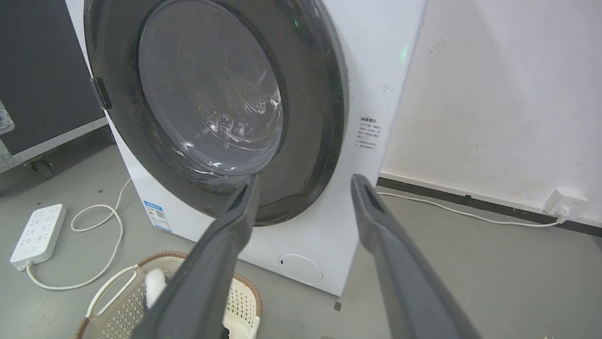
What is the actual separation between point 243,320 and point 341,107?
0.492 metres

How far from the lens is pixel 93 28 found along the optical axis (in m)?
0.366

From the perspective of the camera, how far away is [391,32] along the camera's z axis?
25.2cm

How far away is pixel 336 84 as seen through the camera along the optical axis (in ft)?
0.870

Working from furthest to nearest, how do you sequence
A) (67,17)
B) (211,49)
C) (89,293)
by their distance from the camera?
(67,17) > (89,293) > (211,49)

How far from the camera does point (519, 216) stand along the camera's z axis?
32.30 inches

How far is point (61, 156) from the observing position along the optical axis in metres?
1.086

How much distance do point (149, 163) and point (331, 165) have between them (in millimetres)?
406

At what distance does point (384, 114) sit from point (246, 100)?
23.7cm

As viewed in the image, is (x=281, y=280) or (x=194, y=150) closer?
(x=194, y=150)

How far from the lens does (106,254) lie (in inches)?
25.80

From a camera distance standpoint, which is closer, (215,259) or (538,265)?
(215,259)

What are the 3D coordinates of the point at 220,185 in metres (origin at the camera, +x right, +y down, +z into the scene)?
(-0.154, 0.035, 0.449)

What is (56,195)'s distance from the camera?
85.9 cm

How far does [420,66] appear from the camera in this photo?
708 mm

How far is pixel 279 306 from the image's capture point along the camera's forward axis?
22.53 inches

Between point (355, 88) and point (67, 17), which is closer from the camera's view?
point (355, 88)

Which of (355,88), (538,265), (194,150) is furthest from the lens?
(538,265)

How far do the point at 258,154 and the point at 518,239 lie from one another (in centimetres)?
92.5

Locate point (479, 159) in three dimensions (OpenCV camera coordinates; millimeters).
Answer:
(620, -27, 782)

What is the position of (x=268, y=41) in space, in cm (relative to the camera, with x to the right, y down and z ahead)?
(-3.9, -15.6, 28.4)

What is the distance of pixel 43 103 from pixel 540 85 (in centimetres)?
167.3

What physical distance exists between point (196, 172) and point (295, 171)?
239mm
